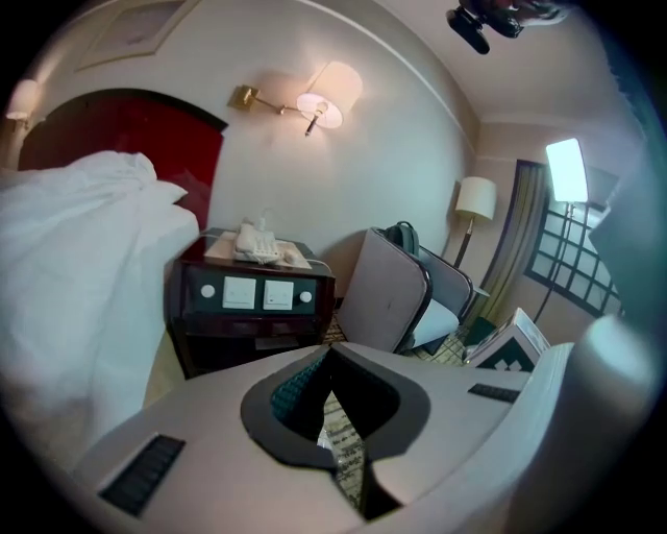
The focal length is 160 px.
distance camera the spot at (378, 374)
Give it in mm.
61

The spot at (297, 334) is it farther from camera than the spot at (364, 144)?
No.

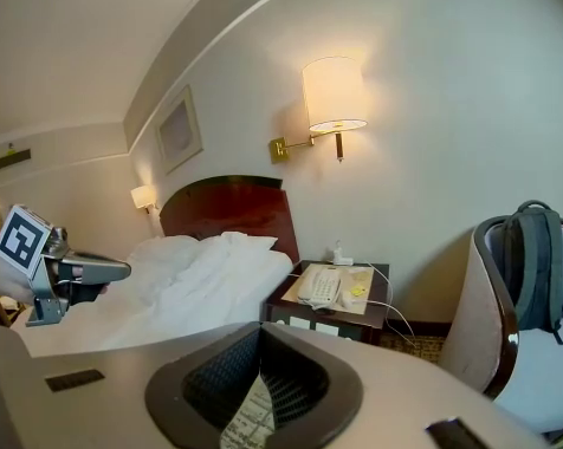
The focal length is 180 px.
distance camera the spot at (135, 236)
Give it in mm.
2416

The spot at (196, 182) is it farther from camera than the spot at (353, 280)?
Yes.

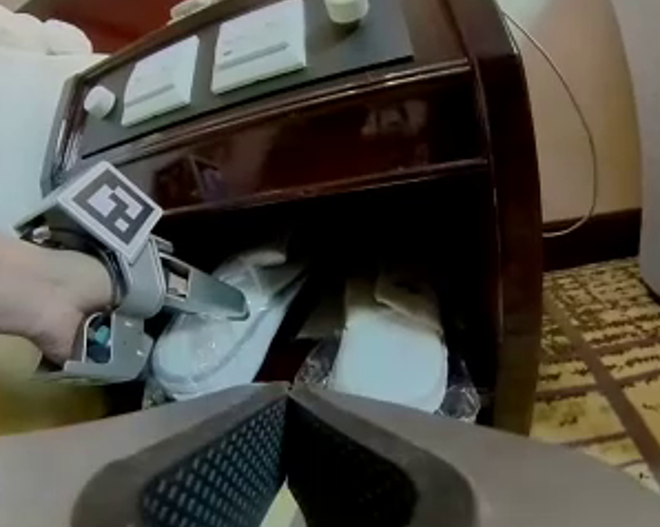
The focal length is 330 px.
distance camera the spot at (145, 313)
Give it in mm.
215

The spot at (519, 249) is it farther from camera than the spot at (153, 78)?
No.

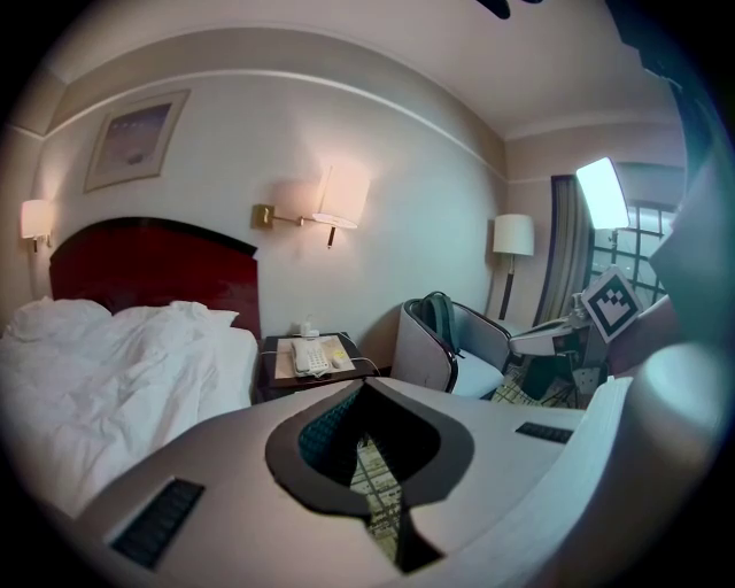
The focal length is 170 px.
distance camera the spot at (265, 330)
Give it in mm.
958

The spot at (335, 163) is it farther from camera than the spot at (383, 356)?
No.

